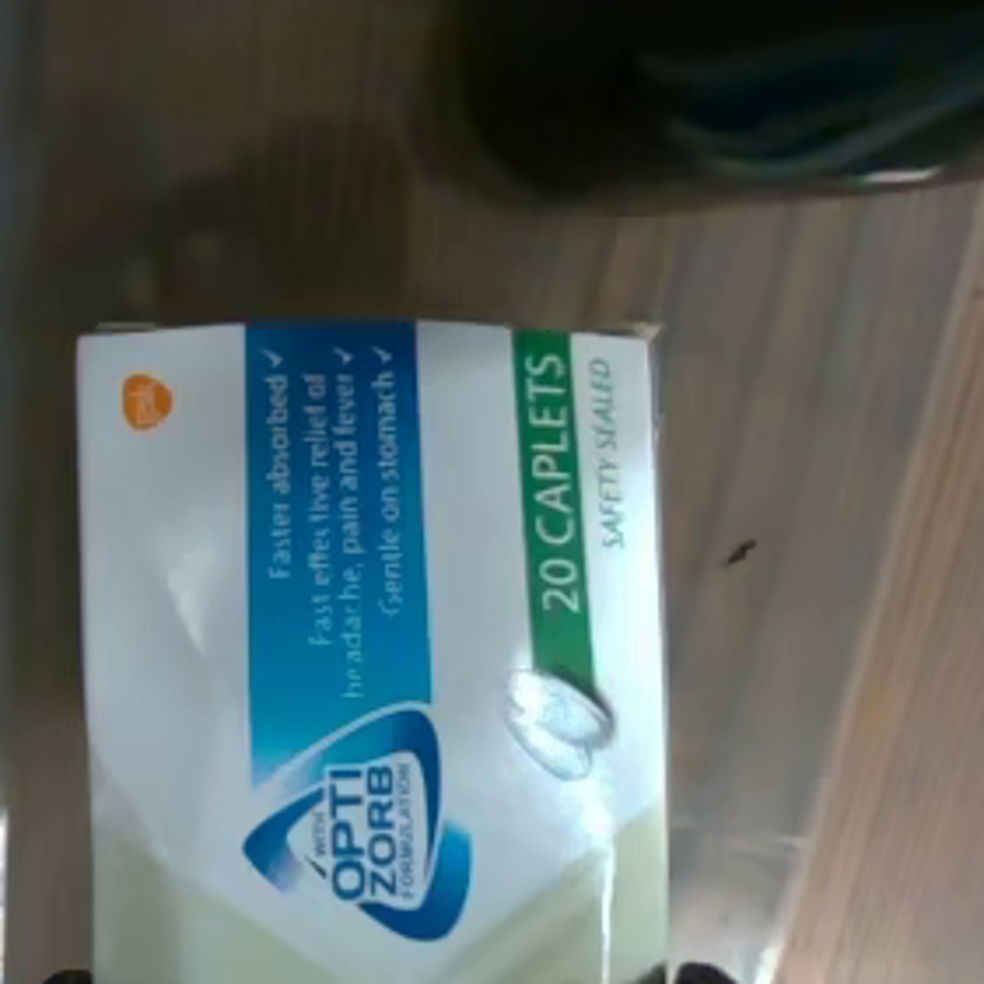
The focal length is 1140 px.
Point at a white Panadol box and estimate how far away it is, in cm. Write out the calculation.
Pixel: (372, 635)
Edge pixels: (96, 796), (663, 780)
Apparent span = √((663 − 96)² + (796 − 780)²) = 567 px
Physical span ≈ 4.4 cm
Depth = focal length × physical span / apparent span = 1140 × 4.4 / 567 = 8.8 cm
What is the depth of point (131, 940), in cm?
8.6
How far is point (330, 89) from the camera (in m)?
0.124
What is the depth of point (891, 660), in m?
0.155
